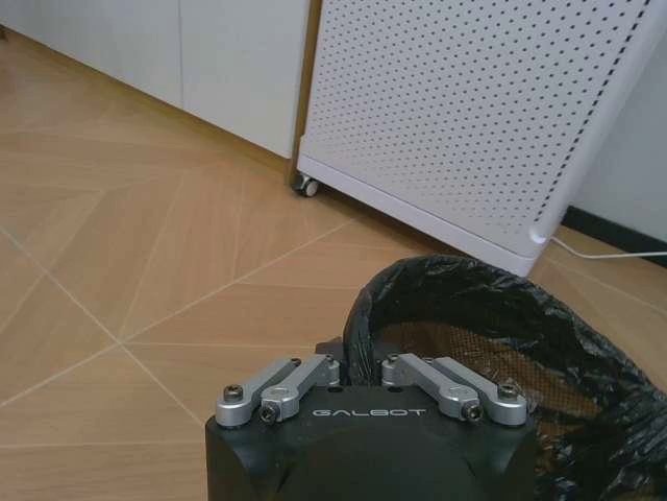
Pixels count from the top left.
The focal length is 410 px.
Comparing the surface at (476, 15) with the surface at (27, 211), the nearer to the camera is the surface at (476, 15).
Seen from the camera, of the surface at (130, 373) and the surface at (168, 305) the further one is the surface at (168, 305).
The direct distance between the surface at (130, 373) and the surface at (476, 15) works out to 721 millimeters.
